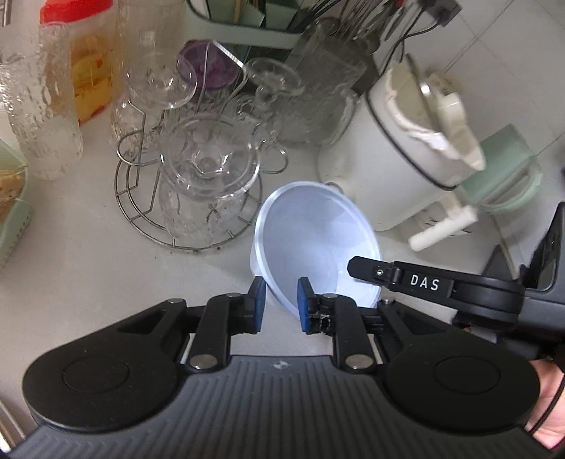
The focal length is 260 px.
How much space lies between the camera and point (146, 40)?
193 mm

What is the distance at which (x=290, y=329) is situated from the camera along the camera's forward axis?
0.261 m

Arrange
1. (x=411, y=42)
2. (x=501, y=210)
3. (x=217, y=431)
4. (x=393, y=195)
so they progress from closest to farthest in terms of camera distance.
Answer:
(x=217, y=431) < (x=393, y=195) < (x=501, y=210) < (x=411, y=42)

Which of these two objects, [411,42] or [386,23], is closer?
[386,23]

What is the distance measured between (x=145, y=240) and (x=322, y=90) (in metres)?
0.261

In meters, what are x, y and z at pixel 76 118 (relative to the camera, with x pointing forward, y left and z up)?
(0.203, 0.220, 0.111)

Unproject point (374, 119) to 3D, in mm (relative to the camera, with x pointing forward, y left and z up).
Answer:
(265, -100, 112)

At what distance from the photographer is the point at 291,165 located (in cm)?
36.3

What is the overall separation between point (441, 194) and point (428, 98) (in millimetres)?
121

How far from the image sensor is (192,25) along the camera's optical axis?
219mm

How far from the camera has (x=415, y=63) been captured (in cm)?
22.6

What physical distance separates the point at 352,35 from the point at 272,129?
0.262 meters

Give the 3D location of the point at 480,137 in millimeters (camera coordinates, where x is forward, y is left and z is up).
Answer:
(664, -656, 279)

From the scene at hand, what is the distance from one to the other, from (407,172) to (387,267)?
0.136 metres

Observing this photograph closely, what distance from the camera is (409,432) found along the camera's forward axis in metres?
0.035

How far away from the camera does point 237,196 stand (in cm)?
15.3

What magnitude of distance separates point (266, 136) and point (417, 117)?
15.9 centimetres

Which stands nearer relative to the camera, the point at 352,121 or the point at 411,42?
the point at 352,121

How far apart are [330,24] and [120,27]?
327mm

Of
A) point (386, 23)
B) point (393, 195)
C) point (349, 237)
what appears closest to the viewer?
point (349, 237)

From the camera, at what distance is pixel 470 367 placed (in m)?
0.048

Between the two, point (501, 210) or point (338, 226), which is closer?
point (338, 226)

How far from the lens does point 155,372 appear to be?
52 mm
